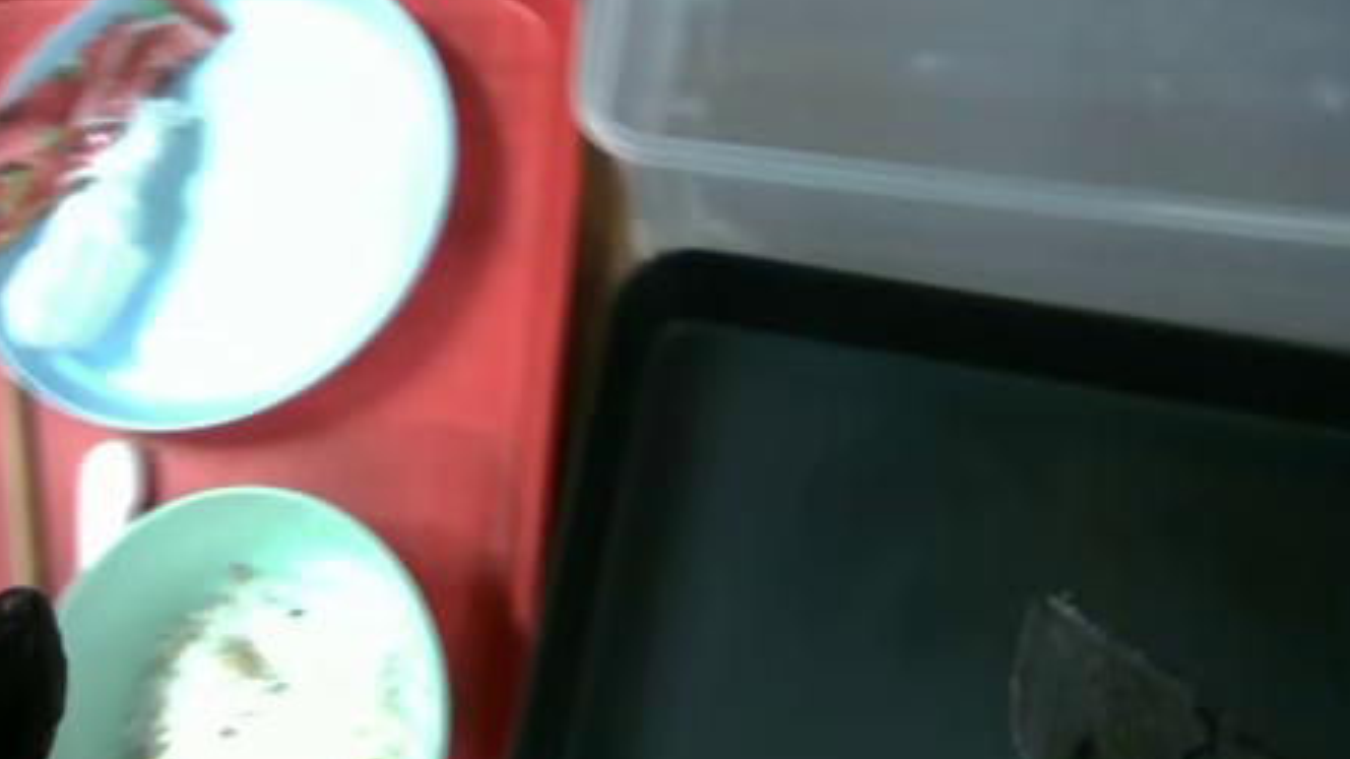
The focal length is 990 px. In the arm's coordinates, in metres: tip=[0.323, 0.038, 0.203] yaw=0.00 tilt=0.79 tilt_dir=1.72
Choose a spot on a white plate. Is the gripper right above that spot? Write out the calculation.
White plate: pixel (297, 199)
Where the gripper would land: (640, 639)
Gap right in the image: about -0.120 m
Gap up in the image: about 0.149 m
Image right, in the arm's axes = (cos(yaw), sin(yaw)) = (cos(0.00), sin(0.00)) = (1.000, 0.000)
Image up, in the arm's axes = (-sin(yaw), cos(yaw)) = (0.000, 1.000)
Move = gap right * image right + gap up * image up = -0.120 * (1.000, 0.000) + 0.149 * (0.000, 1.000) = (-0.120, 0.149) m
New position = tip + move = (0.323, 0.038) + (-0.120, 0.149) = (0.203, 0.187) m
Length of the move = sqrt((-0.120)^2 + 0.149^2) = 0.191 m
Lined up (within 0.02 m)? 0.191 >= 0.02, so no
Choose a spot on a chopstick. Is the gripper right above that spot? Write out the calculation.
Chopstick: pixel (13, 403)
Where the gripper would land: (640, 639)
Gap right in the image: about -0.221 m
Gap up in the image: about 0.077 m
Image right, in the arm's axes = (cos(yaw), sin(yaw)) = (cos(0.00), sin(0.00)) = (1.000, 0.000)
Image up, in the arm's axes = (-sin(yaw), cos(yaw)) = (0.000, 1.000)
Move = gap right * image right + gap up * image up = -0.221 * (1.000, 0.000) + 0.077 * (0.000, 1.000) = (-0.221, 0.077) m
New position = tip + move = (0.323, 0.038) + (-0.221, 0.077) = (0.102, 0.115) m
Length of the move = sqrt((-0.221)^2 + 0.077^2) = 0.234 m
Lined up (within 0.02 m)? 0.234 >= 0.02, so no
